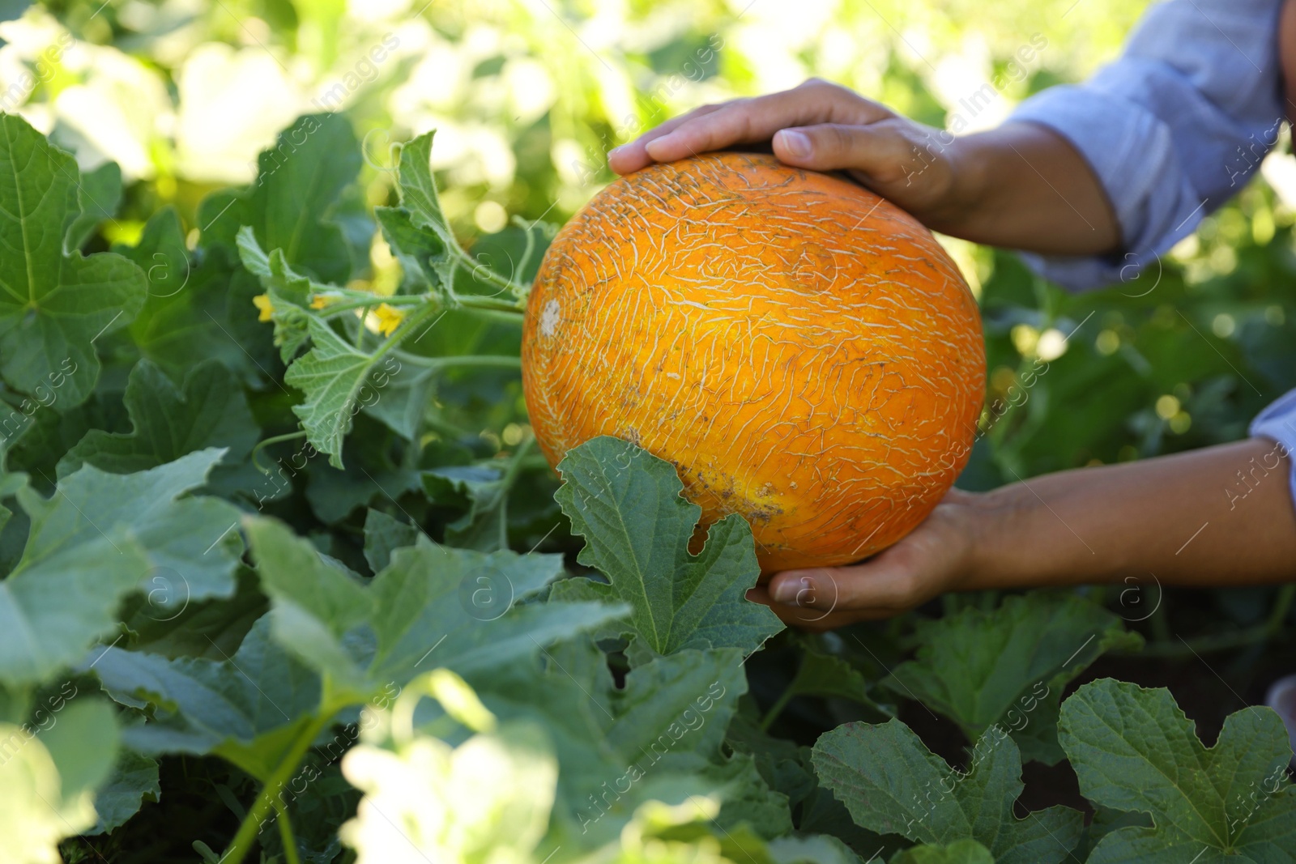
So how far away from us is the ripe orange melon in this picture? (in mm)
764 mm

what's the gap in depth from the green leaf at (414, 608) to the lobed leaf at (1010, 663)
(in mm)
267 mm

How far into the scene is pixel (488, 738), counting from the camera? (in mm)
533 mm

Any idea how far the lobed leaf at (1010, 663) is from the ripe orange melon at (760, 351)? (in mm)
240 mm

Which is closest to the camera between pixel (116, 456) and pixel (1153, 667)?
pixel (116, 456)

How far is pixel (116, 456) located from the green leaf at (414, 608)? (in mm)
293 mm

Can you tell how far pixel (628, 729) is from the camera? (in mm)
636 mm

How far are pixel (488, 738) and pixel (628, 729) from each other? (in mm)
114 mm

